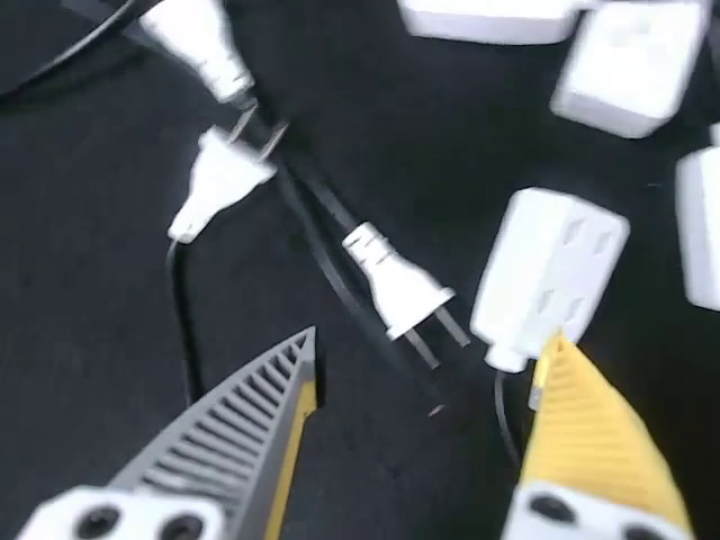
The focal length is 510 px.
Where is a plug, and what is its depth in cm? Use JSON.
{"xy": [408, 295], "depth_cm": 16.6}
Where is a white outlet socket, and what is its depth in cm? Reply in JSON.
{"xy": [628, 68], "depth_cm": 15.4}
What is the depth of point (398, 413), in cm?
17.9
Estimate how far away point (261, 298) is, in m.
0.184
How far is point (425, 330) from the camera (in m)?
0.178
